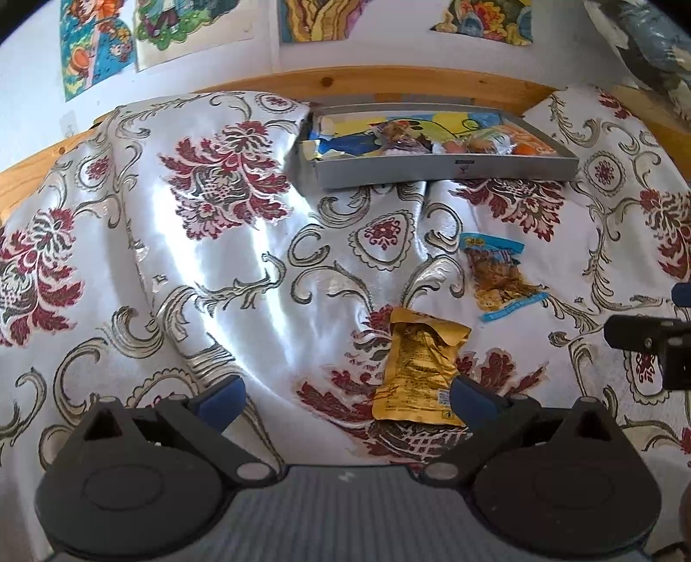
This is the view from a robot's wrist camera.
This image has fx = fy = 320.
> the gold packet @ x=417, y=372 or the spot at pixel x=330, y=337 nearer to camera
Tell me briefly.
The closer one is the gold packet @ x=417, y=372.
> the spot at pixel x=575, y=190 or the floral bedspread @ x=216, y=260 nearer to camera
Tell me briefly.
The closer one is the floral bedspread @ x=216, y=260.
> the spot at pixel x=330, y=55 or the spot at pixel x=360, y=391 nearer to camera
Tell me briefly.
The closer one is the spot at pixel x=360, y=391.
